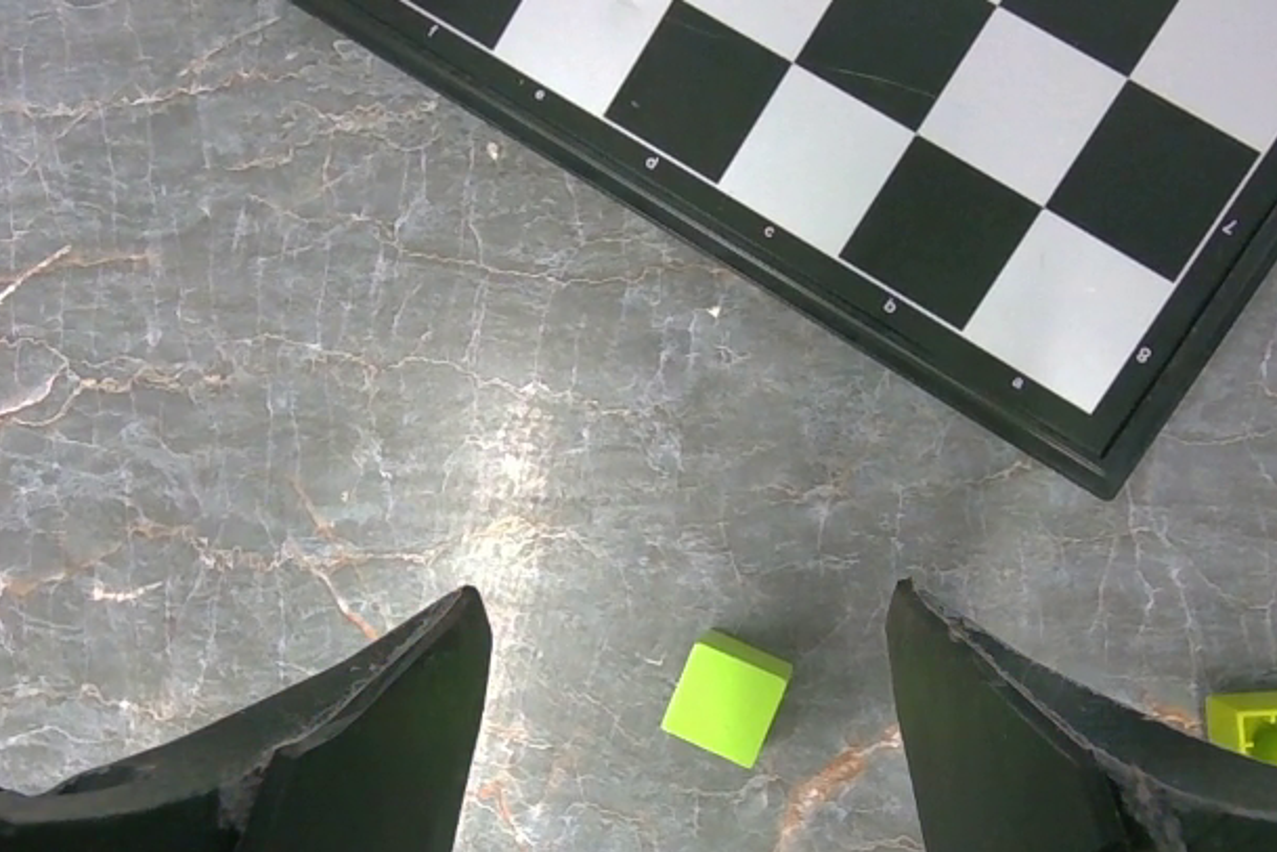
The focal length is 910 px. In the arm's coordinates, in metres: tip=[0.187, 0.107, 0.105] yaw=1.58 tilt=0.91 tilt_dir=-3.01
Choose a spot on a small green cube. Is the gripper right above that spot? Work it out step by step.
Small green cube: at (734, 676)
Going straight down, the gripper lands at: (747, 573)
Error right in the picture ≈ 0.000 m
Error up in the picture ≈ -0.024 m
Picture right, in the arm's axes = (cos(yaw), sin(yaw)) = (cos(1.58), sin(1.58)) = (-0.009, 1.000)
Picture up, in the arm's axes = (-sin(yaw), cos(yaw)) = (-1.000, -0.009)
Move = error right × picture right + error up × picture up = 0.000 × (-0.009, 1.000) + (-0.024) × (-1.000, -0.009) = (0.024, 0.000) m
Goal = tip + move = (0.187, 0.107) + (0.024, 0.000) = (0.211, 0.107) m
Length of the move = √(0.024² + 0.000²) = 0.024 m
Lined up (within 0.02 m)? 0.024 ≥ 0.02, so no
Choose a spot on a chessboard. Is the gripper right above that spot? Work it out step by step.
Chessboard: at (1011, 179)
Going straight down, the gripper lands at: (747, 573)
Error right in the picture ≈ 0.067 m
Error up in the picture ≈ 0.096 m
Picture right, in the arm's axes = (cos(yaw), sin(yaw)) = (cos(1.58), sin(1.58)) = (-0.009, 1.000)
Picture up, in the arm's axes = (-sin(yaw), cos(yaw)) = (-1.000, -0.009)
Move = error right × picture right + error up × picture up = 0.067 × (-0.009, 1.000) + 0.096 × (-1.000, -0.009) = (-0.097, 0.066) m
Goal = tip + move = (0.187, 0.107) + (-0.097, 0.066) = (0.090, 0.173) m
Length of the move = √((-0.097)² + 0.066²) = 0.117 m
Lined up (within 0.02 m)? 0.117 ≥ 0.02, so no
